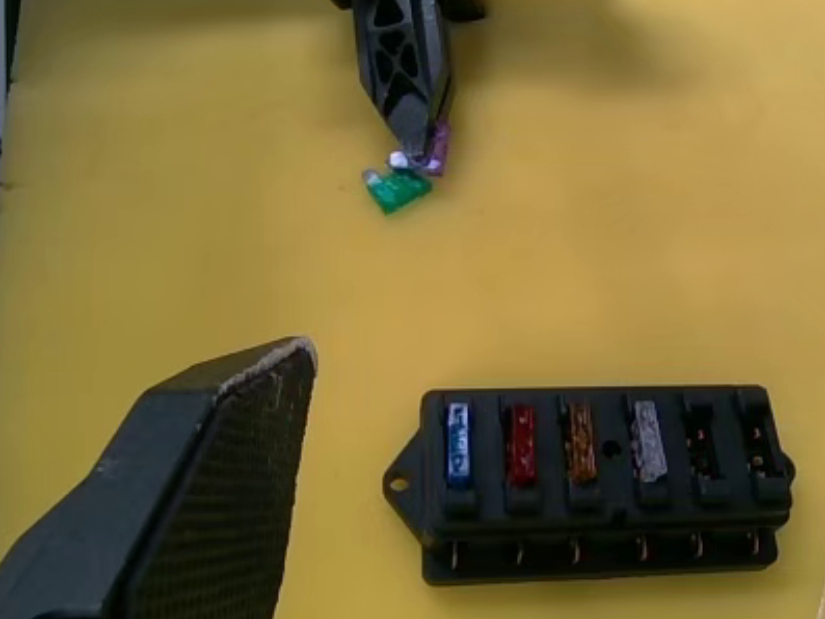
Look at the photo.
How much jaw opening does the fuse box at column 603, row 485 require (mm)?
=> Probably around 43 millimeters.
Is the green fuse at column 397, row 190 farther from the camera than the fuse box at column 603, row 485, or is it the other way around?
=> That would be the green fuse.
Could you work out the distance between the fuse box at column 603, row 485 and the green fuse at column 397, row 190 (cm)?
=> 11 centimeters
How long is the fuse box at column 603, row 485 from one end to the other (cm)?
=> around 10 centimeters
